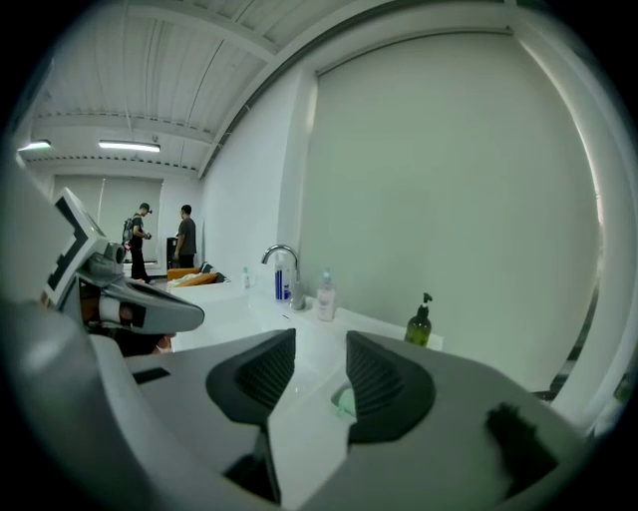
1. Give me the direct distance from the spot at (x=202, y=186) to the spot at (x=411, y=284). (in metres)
4.618
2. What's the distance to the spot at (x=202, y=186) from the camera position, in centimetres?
305.8
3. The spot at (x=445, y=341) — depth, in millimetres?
448
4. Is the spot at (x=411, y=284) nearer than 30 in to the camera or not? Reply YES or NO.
YES
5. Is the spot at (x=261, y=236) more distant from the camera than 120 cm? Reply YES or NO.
NO
